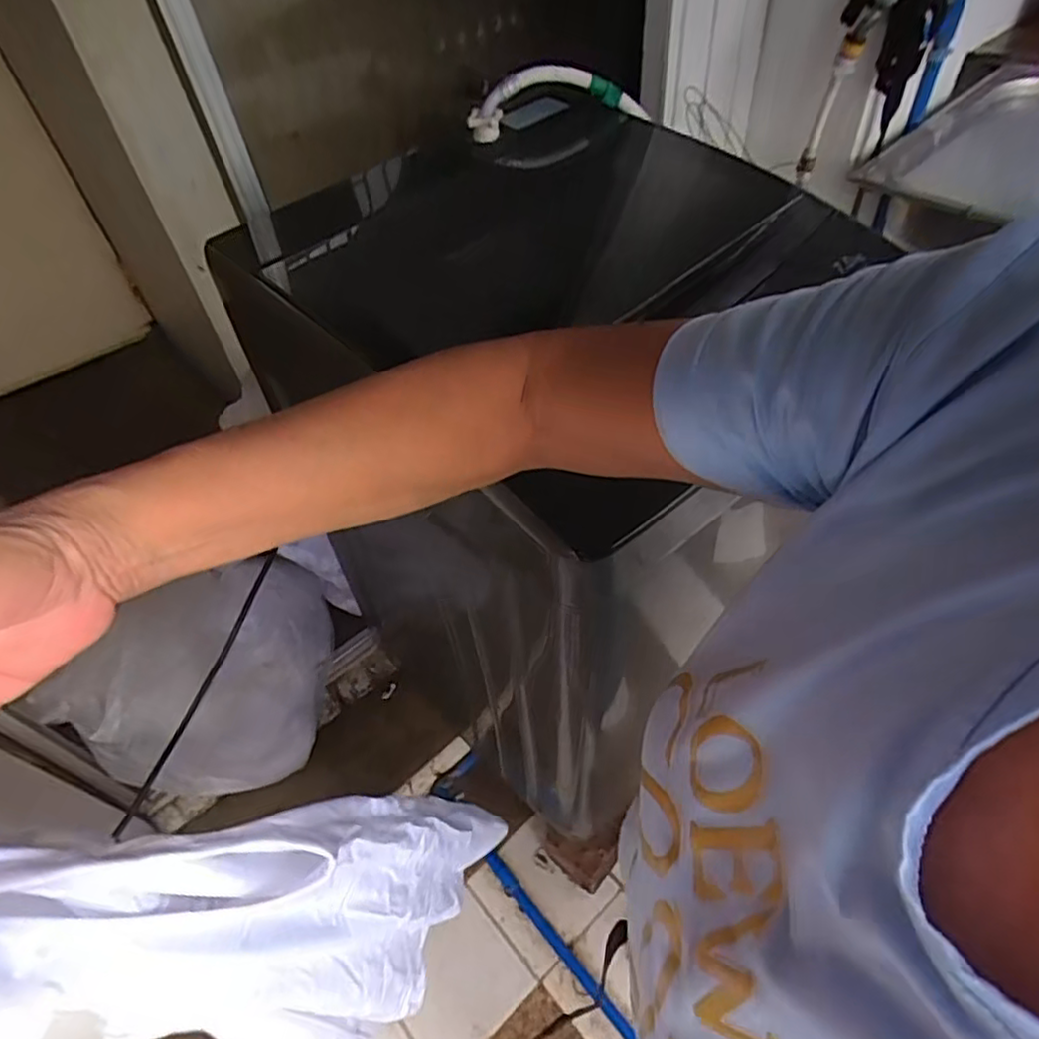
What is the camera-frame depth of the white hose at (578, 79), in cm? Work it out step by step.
Edges: (467, 128), (638, 103)
Real size across the line of sight: about 20.8 cm
Size in the image = sqrt((638 - 467)^2 + (128 - 103)^2) = 173 px
Focal length: about 660 px
Depth = focal length * real size / size in the image = 660 * 20.8 / 173 = 79.4 cm
